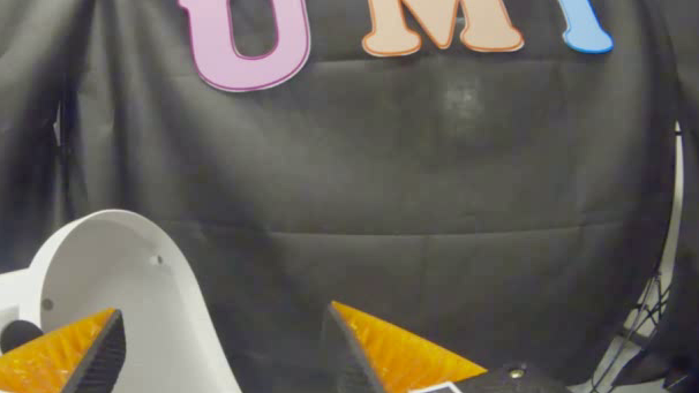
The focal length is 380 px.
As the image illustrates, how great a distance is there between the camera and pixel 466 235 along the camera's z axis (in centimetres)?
72.0

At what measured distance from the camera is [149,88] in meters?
0.750

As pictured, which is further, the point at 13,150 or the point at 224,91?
the point at 224,91

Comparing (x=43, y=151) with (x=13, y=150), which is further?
(x=43, y=151)

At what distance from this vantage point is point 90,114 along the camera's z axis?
2.159ft

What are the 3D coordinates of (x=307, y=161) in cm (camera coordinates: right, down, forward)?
(-8.2, -7.8, 74.1)

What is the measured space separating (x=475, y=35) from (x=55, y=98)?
2.969ft

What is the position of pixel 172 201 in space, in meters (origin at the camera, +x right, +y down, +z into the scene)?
(-0.390, 0.016, 0.774)

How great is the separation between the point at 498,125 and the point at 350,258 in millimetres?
420

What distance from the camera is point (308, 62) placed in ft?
2.371

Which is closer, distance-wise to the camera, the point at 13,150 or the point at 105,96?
the point at 13,150

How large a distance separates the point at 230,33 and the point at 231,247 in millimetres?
540

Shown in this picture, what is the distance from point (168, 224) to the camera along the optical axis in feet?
2.561

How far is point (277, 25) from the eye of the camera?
0.714m

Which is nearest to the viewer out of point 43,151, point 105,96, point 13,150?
point 13,150

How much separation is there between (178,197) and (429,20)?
696mm

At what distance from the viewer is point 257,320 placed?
77.9cm

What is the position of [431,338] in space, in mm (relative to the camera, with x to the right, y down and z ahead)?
(194, 335, 740)

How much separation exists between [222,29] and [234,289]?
669 millimetres

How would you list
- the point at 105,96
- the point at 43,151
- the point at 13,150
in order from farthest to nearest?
the point at 105,96, the point at 43,151, the point at 13,150

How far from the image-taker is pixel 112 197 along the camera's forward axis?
69.1 cm

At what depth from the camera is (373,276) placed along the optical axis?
2.440 feet

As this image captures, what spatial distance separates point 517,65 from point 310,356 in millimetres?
822
